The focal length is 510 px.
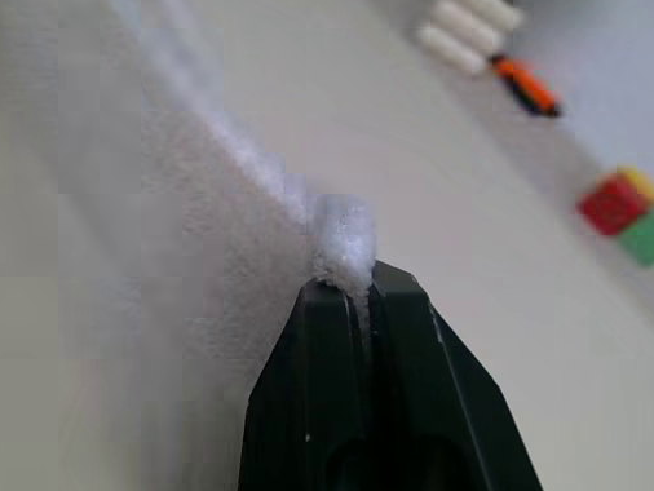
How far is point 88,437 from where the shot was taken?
14.8cm

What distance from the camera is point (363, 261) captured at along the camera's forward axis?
84mm

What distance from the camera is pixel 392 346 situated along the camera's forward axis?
2.65 inches

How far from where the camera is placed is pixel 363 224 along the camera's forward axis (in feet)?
0.338

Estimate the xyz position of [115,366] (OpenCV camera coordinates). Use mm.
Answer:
(-69, 40, 163)

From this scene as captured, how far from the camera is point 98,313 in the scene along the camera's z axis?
169 millimetres

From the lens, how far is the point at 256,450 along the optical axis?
0.198 ft

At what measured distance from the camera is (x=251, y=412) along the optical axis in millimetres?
64

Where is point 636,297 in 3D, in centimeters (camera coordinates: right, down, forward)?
(24.3, 4.1, 41.2)

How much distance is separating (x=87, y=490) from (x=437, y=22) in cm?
53.9

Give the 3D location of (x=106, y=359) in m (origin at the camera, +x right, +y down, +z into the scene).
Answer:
(-0.072, 0.037, 0.163)

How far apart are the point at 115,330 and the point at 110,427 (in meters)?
0.032

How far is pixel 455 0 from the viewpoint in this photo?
531 mm

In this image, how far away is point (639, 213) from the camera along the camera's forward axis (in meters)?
0.465

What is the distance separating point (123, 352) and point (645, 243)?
1.538ft
